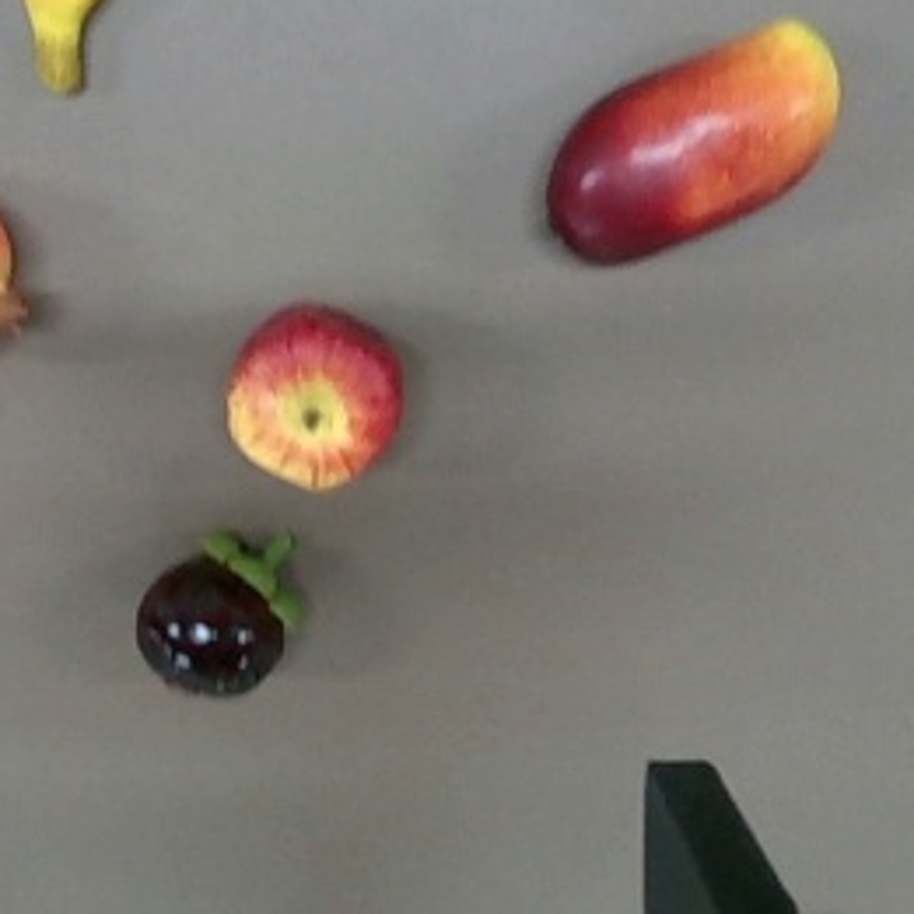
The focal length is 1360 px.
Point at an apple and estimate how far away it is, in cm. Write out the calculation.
Position in the image: (316, 390)
Edges: (238, 358), (395, 436)
Apparent size = √((395 - 238)² + (436 - 358)²) = 175 px
Real size ≈ 6.7 cm
Distance from the camera = focal length · real size / apparent size = 1360 · 6.7 / 175 = 52.1 cm
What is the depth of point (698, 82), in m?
0.498
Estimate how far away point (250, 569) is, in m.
0.556
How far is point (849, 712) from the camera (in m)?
0.595
